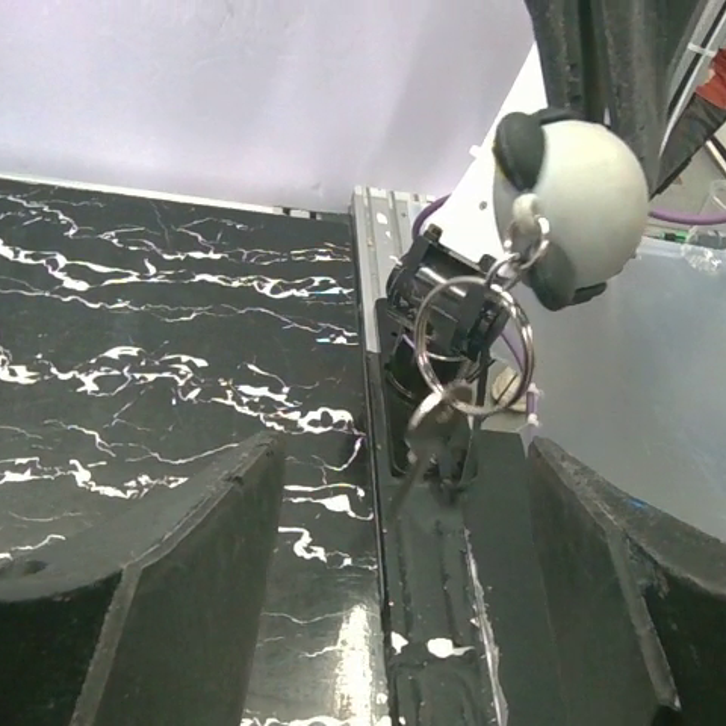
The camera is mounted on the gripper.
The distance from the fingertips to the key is 39.2 centimeters.
